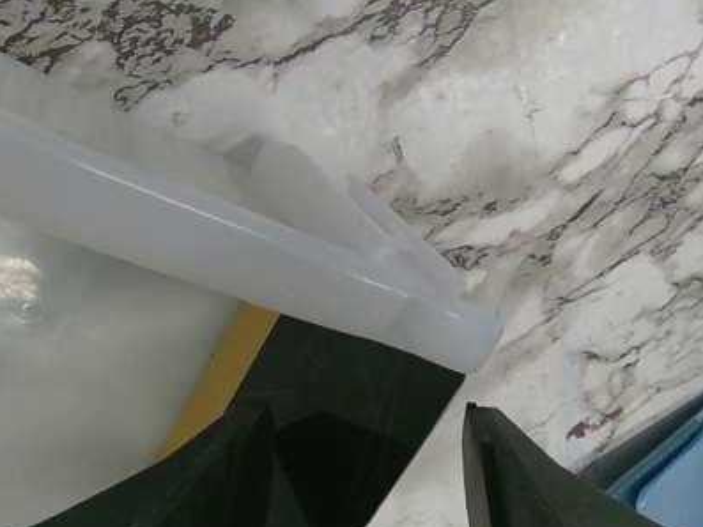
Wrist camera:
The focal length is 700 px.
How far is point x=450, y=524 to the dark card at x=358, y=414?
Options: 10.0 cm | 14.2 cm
14.2 cm
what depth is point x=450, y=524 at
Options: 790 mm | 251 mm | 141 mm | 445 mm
251 mm
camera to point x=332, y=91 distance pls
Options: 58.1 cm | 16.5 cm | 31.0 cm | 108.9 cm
16.5 cm
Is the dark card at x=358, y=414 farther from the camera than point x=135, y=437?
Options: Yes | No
No
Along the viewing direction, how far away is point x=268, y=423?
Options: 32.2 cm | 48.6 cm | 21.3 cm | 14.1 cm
14.1 cm
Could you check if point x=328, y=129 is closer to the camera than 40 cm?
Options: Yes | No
Yes
